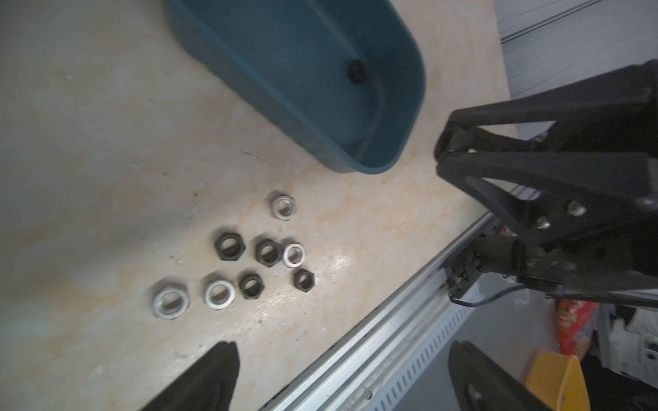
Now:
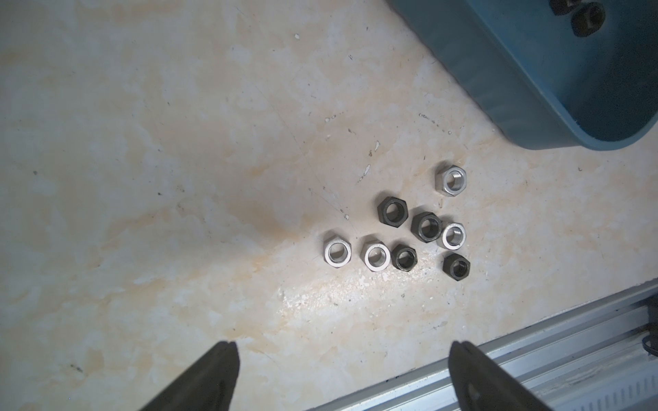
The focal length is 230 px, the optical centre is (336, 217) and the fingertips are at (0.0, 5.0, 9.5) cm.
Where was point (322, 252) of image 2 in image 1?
[151, 308]
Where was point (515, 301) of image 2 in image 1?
[359, 292]
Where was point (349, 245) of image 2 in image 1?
[184, 292]
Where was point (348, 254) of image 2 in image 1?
[185, 301]
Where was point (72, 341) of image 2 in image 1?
out of view
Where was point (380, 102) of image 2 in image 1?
[197, 143]
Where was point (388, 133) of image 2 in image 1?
[211, 172]
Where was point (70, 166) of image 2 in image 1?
out of view
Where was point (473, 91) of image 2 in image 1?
[286, 130]
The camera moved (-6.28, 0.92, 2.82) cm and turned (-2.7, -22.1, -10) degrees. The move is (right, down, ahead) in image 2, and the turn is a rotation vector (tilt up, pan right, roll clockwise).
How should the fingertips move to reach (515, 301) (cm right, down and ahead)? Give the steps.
Match in image 1: (359, 292)
Lens distortion: small
Without the rotation = (359, 292) rotated by (2.7, 22.1, 10) degrees = (441, 299)
Shift in x = 441 - 515 = -74 px
Pixels from centre = 441 - 336 = 105 px
Depth = (focal length × move right - pixels from centre × move ahead) / shift = (230 × (-6.28) - 105 × 2.82) / (-74) = (-1444.4 - 296.1) / (-74) = -1740.5 / (-74) = 23.5 cm
Right of the camera ≈ 18.2 cm
Down from the camera ≈ 7.9 cm
Offset = (right, down, depth) - fingertips = (18.2, 7.9, 23.5) - (0.0, 5.0, 9.5) = (18.2, 2.9, 14.0) cm
Between the fingers? no
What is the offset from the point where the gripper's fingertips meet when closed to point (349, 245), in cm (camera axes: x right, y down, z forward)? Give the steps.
Match in image 1: (184, 292)
Lens distortion: small
Without the rotation = (184, 292) rotated by (2.7, 22.1, 10) degrees = (283, 254)
Shift in x = 283 - 349 = -66 px
Pixels from centre = 283 - 336 = -53 px
Depth = (focal length × move right - pixels from centre × move ahead) / shift = (230 × (-6.28) - (-53) × 2.82) / (-66) = (-1444.4 - (-149.46)) / (-66) = -1294.94 / (-66) = 19.6 cm
Right of the camera ≈ 1.0 cm
Down from the camera ≈ 2.2 cm
Offset = (right, down, depth) - fingertips = (1.0, 2.2, 19.6) - (0.0, 5.0, 9.5) = (1.0, -2.8, 10.1) cm
Between the fingers? no
